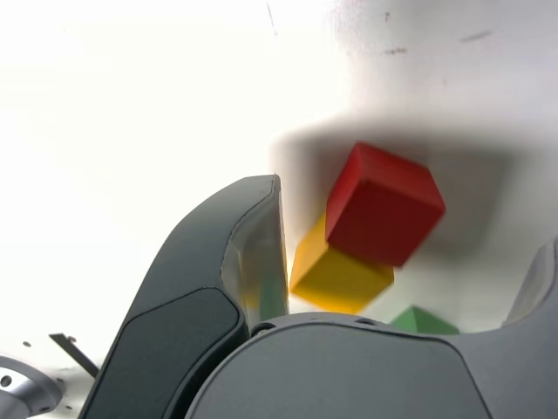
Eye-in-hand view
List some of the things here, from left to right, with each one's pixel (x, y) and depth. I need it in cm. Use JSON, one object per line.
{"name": "yellow cube", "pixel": [322, 275], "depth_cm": 17.7}
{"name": "red cube", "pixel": [382, 205], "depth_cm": 14.8}

